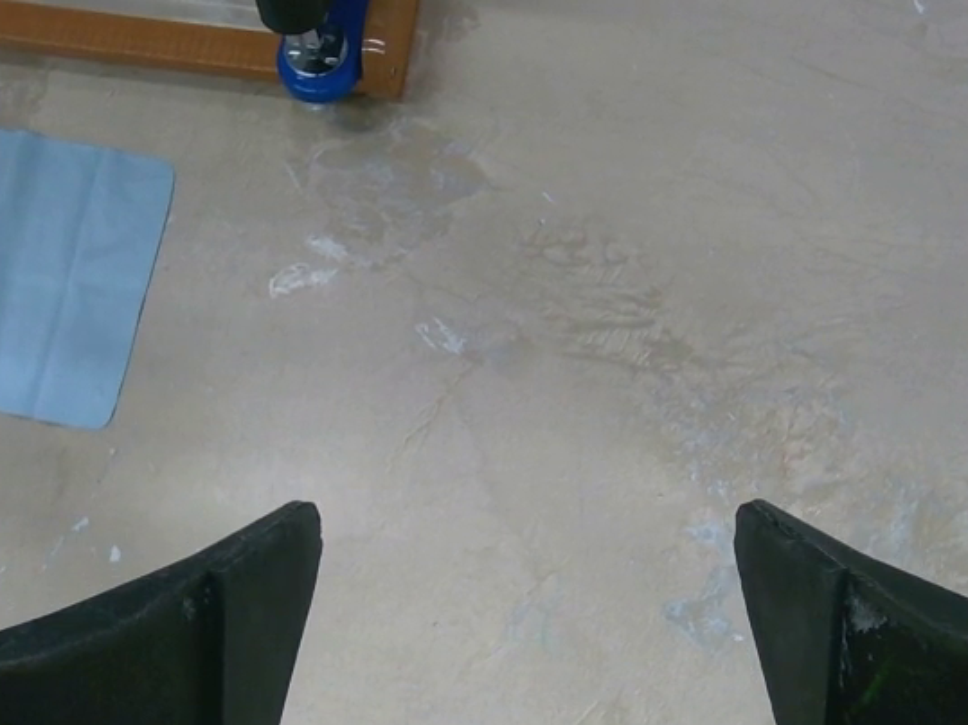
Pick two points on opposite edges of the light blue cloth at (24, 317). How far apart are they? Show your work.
True span: about 13.5 cm
Endpoints: (5, 413), (60, 143)
Span in the image = sqrt((60 - 5)^2 + (413 - 143)^2) = 276 px
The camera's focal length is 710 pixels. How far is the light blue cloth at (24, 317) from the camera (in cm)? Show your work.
Distance = focal length * true span / span in the image = 710 * 13.5 / 276 = 34.7 cm
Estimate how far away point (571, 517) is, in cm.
32.2
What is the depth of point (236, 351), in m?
0.333
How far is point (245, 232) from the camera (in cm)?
33.9
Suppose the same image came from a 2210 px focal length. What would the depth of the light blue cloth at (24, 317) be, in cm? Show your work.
Distance = focal length * true span / span in the image = 2210 * 13.5 / 276 = 108.1 cm
